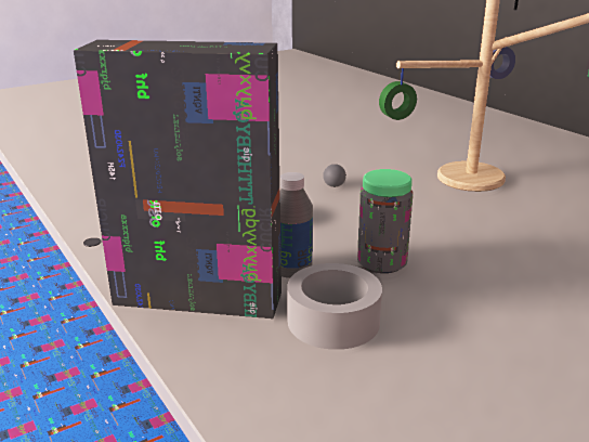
### What's the camera's distance to the surface at (142, 223)?
a) 1793 millimeters b) 473 millimeters c) 738 millimeters d) 1150 millimeters
c

### how far away is the surface at (187, 215) from the camera in this shot
a) 445 millimeters b) 1178 millimeters c) 724 millimeters d) 274 millimeters
c

### i need the depth for the bottle seen at (295, 224)
a) 2020 millimeters b) 820 millimeters c) 3171 millimeters d) 1287 millimeters
b

### Find the distance between the jar seen at (384, 220) and the camera.
a) 824 millimeters b) 441 millimeters
a

### The surface at (356, 102) vs the surface at (528, 410): how much deeper into the scene is the first?
a) 980 millimeters b) 4565 millimeters c) 2115 millimeters
a

### Determine whether the surface at (258, 111) is positioned at a distance of less than 1300 millimeters from the camera.
a) No b) Yes
b

### How far back from the lens is the surface at (233, 169)?
a) 3503 millimeters b) 692 millimeters c) 2040 millimeters d) 1188 millimeters
b

